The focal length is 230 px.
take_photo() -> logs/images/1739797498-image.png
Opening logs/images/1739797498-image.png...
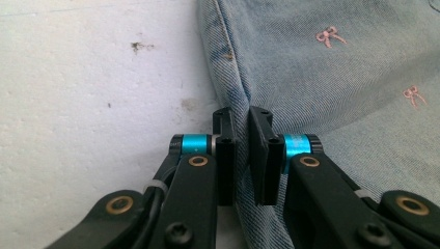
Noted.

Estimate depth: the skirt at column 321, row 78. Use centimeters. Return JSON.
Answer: {"answer_cm": 12.3}
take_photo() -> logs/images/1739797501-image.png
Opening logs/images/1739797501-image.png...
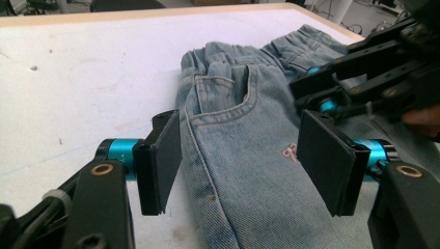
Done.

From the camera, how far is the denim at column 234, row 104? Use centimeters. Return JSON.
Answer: {"answer_cm": 19.5}
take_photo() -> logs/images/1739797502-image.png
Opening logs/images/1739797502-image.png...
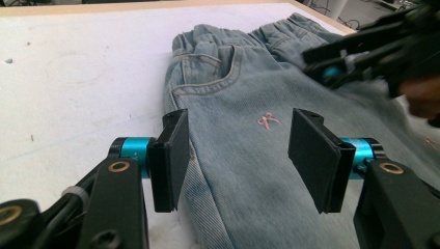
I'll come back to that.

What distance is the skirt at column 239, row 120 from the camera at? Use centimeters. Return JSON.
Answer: {"answer_cm": 18.0}
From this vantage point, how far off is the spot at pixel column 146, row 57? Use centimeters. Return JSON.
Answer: {"answer_cm": 24.9}
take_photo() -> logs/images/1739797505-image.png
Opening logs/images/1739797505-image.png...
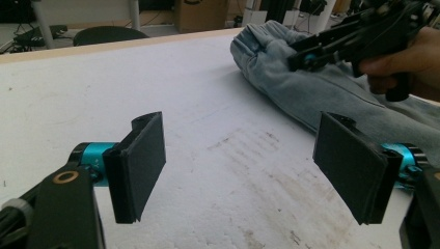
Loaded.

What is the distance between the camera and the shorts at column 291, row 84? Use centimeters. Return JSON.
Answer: {"answer_cm": 25.1}
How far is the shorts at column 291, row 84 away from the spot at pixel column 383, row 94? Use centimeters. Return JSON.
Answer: {"answer_cm": 12.7}
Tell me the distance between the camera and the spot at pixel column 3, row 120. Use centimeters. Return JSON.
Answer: {"answer_cm": 19.7}
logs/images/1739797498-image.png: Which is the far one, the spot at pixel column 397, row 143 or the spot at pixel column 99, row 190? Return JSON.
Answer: {"answer": "spot at pixel column 397, row 143"}
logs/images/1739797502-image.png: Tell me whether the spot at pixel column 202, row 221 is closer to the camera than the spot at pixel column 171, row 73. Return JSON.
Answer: {"answer": true}
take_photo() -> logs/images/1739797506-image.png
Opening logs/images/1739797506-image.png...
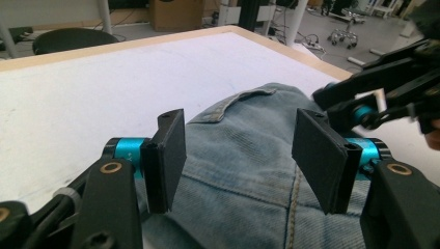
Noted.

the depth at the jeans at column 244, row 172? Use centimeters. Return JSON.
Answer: {"answer_cm": 14.3}
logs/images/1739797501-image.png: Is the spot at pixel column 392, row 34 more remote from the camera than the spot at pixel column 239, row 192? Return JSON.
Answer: {"answer": true}
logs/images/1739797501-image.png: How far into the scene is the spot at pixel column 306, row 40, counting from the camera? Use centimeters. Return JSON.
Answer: {"answer_cm": 30.0}
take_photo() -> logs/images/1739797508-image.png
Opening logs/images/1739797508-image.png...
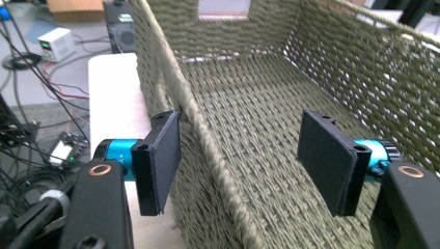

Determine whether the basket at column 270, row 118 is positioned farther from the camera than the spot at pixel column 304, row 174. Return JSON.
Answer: {"answer": true}
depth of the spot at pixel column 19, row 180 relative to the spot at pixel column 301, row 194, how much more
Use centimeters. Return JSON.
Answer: {"answer_cm": 57.2}
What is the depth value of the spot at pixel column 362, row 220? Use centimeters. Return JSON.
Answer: {"answer_cm": 20.2}
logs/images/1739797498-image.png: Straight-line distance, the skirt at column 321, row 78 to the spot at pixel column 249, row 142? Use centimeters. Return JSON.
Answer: {"answer_cm": 6.2}
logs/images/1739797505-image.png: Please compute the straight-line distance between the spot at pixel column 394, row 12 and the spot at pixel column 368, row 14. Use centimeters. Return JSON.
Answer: {"answer_cm": 2.4}
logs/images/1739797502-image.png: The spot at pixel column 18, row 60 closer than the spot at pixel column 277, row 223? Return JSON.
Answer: {"answer": false}
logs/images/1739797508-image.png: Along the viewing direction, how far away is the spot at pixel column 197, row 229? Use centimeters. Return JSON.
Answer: {"answer_cm": 15.0}
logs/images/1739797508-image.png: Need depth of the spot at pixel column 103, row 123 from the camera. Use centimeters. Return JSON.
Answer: {"answer_cm": 27.5}
